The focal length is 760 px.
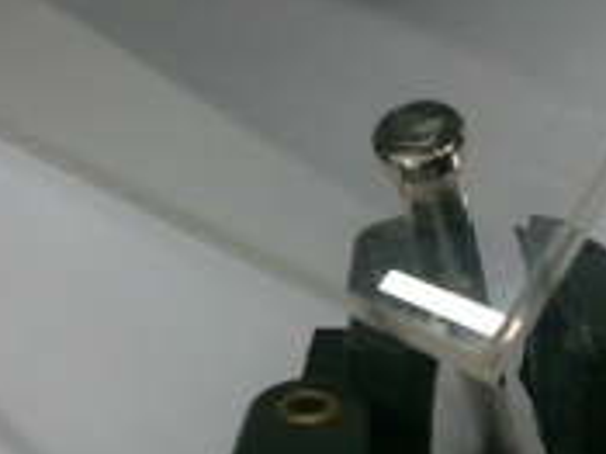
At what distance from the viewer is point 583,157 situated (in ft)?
0.474

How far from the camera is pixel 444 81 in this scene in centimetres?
16.2

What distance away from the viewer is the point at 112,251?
14.8cm

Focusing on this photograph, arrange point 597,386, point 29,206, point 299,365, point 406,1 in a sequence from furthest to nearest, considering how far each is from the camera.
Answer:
1. point 406,1
2. point 29,206
3. point 299,365
4. point 597,386

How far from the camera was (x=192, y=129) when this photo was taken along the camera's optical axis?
163 millimetres

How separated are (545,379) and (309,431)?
0.098 feet

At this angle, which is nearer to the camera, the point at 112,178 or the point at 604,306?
the point at 604,306

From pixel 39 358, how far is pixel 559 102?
0.366 feet

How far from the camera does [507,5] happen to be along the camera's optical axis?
173 millimetres

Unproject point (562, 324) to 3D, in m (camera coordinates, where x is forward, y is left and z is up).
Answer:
(0.077, -0.027, -0.010)

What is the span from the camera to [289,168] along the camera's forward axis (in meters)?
0.153

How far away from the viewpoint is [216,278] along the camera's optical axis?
141 mm

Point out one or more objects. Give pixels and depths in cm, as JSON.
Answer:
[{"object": "metal pin", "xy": [424, 140], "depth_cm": 7.6}, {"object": "sheet", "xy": [285, 19], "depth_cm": 18.0}]

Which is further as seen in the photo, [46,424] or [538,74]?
[538,74]

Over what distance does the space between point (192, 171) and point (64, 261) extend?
0.097 feet

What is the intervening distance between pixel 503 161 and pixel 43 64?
4.19 inches

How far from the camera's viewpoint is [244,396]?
127 millimetres

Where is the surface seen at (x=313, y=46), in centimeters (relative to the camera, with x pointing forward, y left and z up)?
(17.3, -0.3, 4.1)
